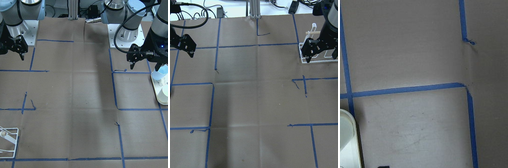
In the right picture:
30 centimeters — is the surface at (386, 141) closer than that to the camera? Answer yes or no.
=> no
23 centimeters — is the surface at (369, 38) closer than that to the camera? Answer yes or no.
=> no
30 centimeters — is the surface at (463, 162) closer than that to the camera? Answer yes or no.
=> no
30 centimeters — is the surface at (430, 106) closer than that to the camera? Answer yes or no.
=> no
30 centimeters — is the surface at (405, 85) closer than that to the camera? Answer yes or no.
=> no
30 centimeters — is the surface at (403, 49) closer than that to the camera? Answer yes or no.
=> no
